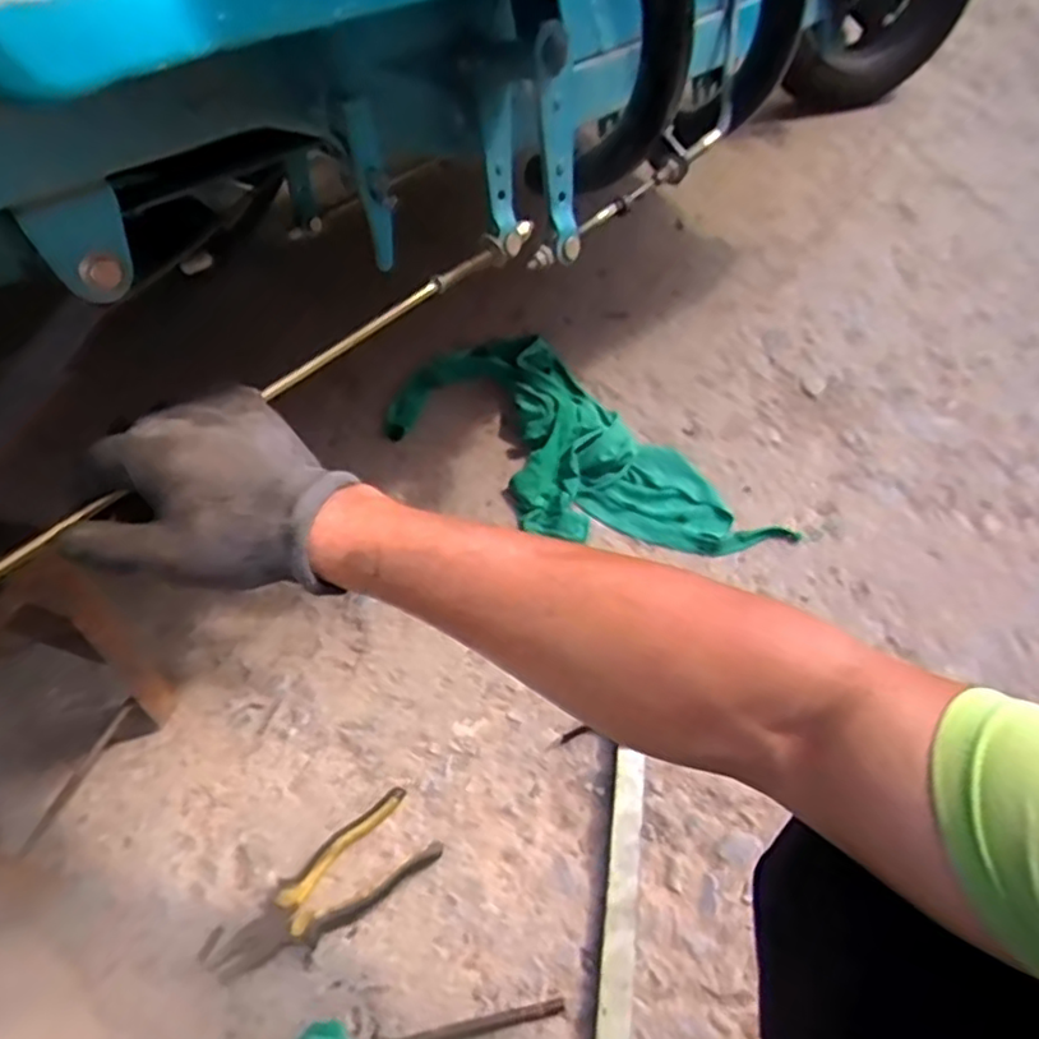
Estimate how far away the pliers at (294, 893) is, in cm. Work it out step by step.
Opposite edges: (208, 968), (404, 790)
Real size across the line of sight: about 22.2 cm
Size in pixels = sqrt((404 - 208)^2 + (968 - 790)^2) = 265 px
Focal length: about 760 px
Depth = focal length * real size / size in pixels = 760 * 22.2 / 265 = 63.7 cm
